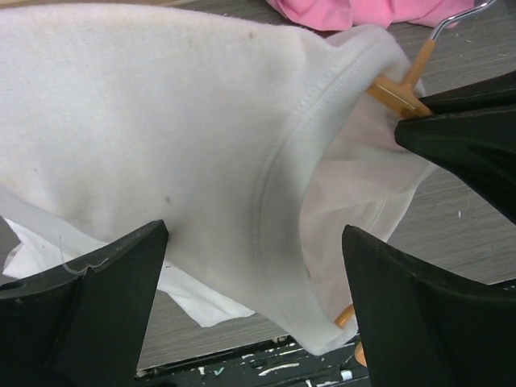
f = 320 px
If a curtain were drawn across the photo starting from the left edge, would the silver hook be hidden before the centre is?
Answer:
no
To set a sponge in the opposite half of the image from the silver hook, should the robot put it in the right or left half?
Answer:
left
